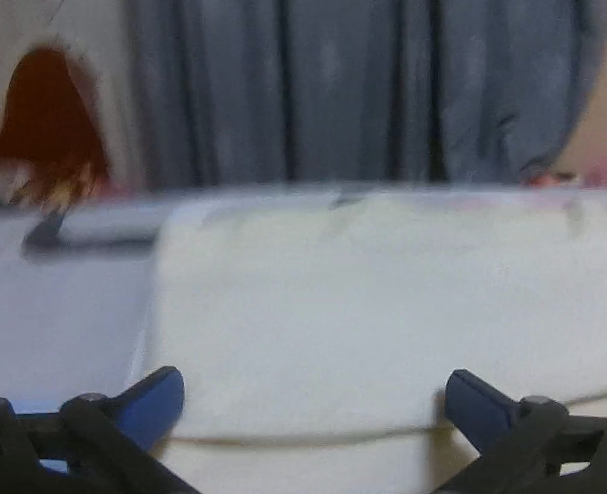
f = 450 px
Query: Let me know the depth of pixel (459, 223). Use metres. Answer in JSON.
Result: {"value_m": 0.266}
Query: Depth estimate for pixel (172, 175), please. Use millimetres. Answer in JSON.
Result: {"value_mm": 1154}
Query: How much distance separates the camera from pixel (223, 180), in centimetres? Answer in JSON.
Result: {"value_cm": 113.7}
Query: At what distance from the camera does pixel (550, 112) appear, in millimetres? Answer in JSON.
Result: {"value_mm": 1046}
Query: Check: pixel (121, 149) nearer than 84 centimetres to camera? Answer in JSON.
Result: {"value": false}
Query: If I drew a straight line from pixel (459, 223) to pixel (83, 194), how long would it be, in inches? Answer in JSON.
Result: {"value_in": 40.9}
